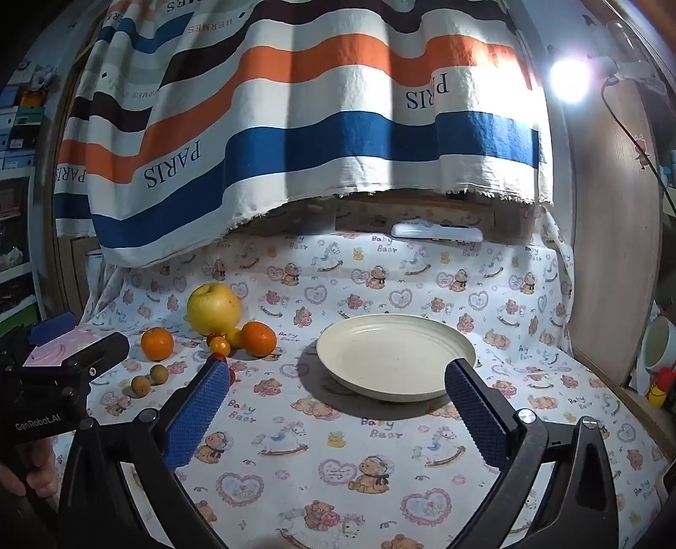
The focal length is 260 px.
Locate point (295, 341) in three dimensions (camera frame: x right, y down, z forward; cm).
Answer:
(-6.1, 8.1, 36.5)

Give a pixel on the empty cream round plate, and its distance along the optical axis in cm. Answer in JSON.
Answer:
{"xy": [397, 357], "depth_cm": 31.1}

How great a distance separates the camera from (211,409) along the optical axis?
0.276 ft

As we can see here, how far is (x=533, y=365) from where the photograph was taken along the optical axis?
0.315 metres

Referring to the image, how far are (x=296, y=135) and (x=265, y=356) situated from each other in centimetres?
30.4

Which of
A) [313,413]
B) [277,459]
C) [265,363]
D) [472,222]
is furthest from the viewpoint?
[472,222]

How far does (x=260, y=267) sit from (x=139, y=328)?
0.916 ft

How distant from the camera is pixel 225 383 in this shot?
100 mm

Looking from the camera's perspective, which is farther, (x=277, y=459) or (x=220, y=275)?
(x=220, y=275)

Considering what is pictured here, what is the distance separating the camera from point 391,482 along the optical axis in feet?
0.473

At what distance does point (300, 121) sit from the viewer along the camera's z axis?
1.018 feet

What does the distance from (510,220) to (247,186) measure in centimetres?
40.7

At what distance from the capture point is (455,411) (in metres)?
0.214

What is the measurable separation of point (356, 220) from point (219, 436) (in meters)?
0.407

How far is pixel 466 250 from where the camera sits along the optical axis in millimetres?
359

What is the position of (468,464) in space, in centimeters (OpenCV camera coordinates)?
(10.3, 14.2, 14.9)

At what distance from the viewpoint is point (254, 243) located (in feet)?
1.290

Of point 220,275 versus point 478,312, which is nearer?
point 478,312
